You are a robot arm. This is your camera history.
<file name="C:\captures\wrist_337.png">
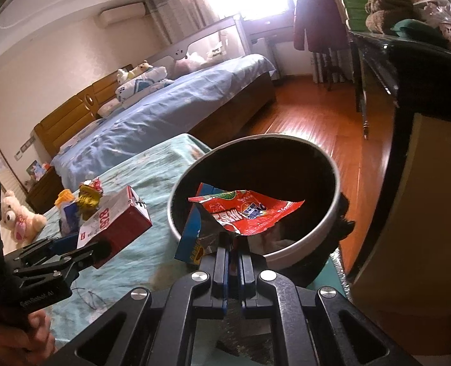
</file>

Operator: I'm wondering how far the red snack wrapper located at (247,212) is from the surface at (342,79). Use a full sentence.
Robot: Measured in 3D, the distance from the surface at (342,79) to the red snack wrapper located at (247,212) is 2387 millimeters.
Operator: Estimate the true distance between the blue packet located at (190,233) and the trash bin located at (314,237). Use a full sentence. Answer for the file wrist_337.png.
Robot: Taking depth into account, the blue packet located at (190,233) and the trash bin located at (314,237) are 97 millimeters apart.
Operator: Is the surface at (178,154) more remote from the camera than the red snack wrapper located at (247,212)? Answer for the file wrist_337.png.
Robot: yes
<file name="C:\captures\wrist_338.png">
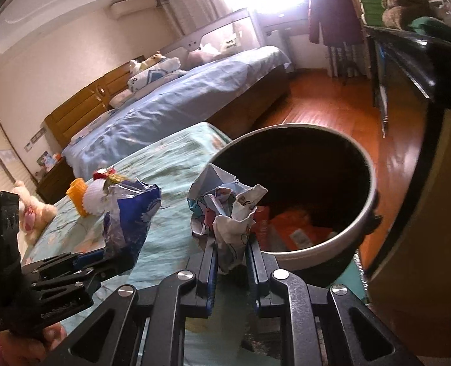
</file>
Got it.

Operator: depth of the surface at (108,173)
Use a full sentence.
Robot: Looking through the camera, the surface at (108,173) is about 397 millimeters away.
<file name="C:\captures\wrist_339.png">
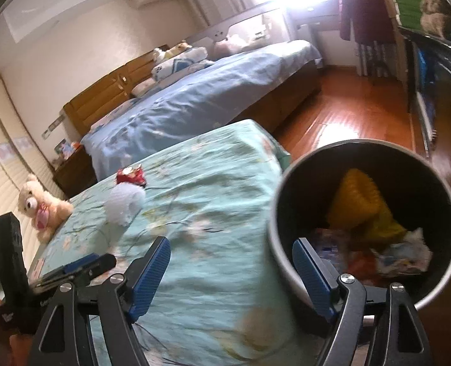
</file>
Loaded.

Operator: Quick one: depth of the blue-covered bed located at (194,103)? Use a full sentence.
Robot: The blue-covered bed located at (194,103) appears at a camera distance of 731 millimeters.
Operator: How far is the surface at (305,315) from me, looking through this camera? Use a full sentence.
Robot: The surface at (305,315) appears at a camera distance of 122 millimeters.
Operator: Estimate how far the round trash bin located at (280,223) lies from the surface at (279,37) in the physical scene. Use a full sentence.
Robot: The distance of the surface at (279,37) from the round trash bin located at (280,223) is about 1942 millimeters.
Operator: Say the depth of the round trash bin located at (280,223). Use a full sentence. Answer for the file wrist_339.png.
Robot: The round trash bin located at (280,223) appears at a camera distance of 171 millimeters.
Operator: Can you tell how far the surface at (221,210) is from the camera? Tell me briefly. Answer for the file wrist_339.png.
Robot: The surface at (221,210) is at a depth of 243 millimeters.
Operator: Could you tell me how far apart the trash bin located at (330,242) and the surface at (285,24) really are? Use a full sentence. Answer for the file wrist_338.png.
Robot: Measured point to point, the trash bin located at (330,242) and the surface at (285,24) are 2695 millimeters apart.
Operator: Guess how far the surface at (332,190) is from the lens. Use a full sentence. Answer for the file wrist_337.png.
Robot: Looking through the camera, the surface at (332,190) is about 179 millimeters away.
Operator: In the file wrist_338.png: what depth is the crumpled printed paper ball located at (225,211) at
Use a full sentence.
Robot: From where the picture was taken, the crumpled printed paper ball located at (225,211) is about 118 millimeters away.
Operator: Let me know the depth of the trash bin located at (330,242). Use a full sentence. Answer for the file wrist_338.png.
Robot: The estimated depth of the trash bin located at (330,242) from the camera is 122 millimeters.
